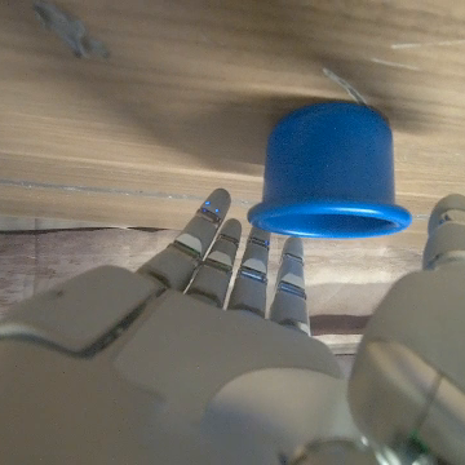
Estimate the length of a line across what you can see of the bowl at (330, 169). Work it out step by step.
Physical size ≈ 6.9 cm
Edges: (330, 102), (330, 238)
Apparent size = 238 − 102 = 136 px
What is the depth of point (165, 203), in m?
0.339
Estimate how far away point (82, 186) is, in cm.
28.4
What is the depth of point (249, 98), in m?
0.127
